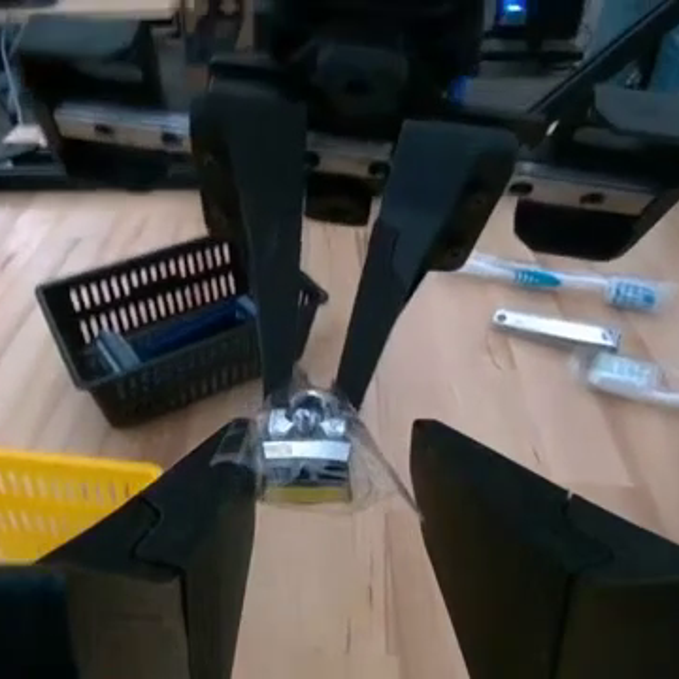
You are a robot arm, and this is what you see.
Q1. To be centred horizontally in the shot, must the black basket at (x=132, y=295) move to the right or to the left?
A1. Right.

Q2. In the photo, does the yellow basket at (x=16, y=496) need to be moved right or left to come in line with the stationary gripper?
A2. Right.

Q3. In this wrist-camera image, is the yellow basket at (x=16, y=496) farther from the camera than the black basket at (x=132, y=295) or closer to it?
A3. Closer.

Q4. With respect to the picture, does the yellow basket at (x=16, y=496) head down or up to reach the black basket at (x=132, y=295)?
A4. Up.

